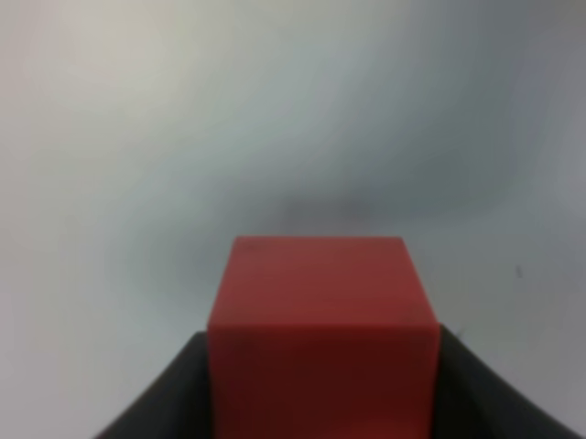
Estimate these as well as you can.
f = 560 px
**Question:** Tell me if pixel <391, 389> is farther away than pixel <263, 134>. Return a boolean.
**Answer:** false

**Question:** How far from the camera would you say pixel <546, 92> is? Tell me briefly.
**Answer:** 14.7 cm from the camera.

**Question:** Measure pixel <134, 214> to pixel <289, 394>, straight line. Tell me briefly.
**Answer:** About 7.4 cm.

**Question:** how far away is pixel <289, 394> from the camera in this shot
Answer in a sentence.
**Answer:** It's 10.6 cm away.

